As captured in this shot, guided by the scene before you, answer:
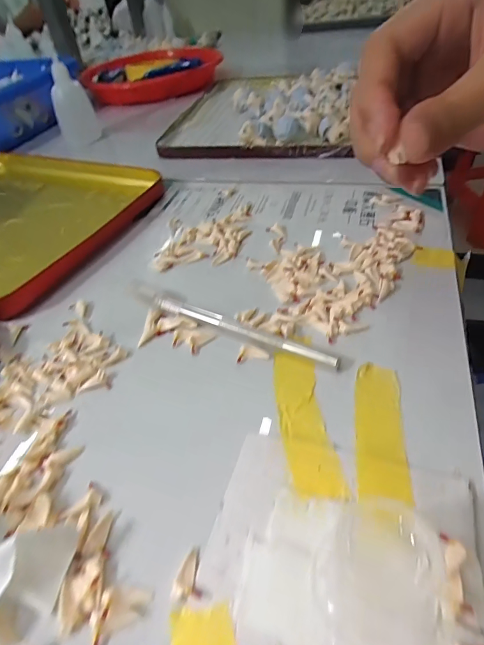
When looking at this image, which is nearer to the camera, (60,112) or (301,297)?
(301,297)

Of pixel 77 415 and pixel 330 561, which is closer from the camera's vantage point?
pixel 330 561

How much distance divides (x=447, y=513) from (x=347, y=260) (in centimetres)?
15.9

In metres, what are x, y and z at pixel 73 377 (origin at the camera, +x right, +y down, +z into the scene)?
(-0.088, 0.029, 0.214)

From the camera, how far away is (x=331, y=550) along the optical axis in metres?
0.138

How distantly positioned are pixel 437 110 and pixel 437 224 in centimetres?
15.2

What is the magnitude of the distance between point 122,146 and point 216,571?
499 millimetres

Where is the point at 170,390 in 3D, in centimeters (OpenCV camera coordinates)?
(-3.7, 3.5, 21.0)

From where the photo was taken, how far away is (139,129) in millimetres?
520

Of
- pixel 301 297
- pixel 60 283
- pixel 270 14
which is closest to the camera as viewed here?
pixel 301 297

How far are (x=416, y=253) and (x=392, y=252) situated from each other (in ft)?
0.054

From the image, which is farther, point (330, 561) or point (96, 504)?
point (96, 504)

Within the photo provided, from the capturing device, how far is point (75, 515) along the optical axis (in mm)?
163

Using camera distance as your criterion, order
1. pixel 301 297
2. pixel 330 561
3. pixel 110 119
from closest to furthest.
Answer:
1. pixel 330 561
2. pixel 301 297
3. pixel 110 119

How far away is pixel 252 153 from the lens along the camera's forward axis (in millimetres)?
397

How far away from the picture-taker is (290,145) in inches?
15.16

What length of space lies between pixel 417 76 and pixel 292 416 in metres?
0.159

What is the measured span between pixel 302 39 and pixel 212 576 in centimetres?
107.4

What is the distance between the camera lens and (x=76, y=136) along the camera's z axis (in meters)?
0.483

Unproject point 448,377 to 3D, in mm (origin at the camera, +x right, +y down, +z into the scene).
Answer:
(99, 26, 196)

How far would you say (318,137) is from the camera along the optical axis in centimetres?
39.5

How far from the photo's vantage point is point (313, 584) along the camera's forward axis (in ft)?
0.437

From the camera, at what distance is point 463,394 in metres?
0.187
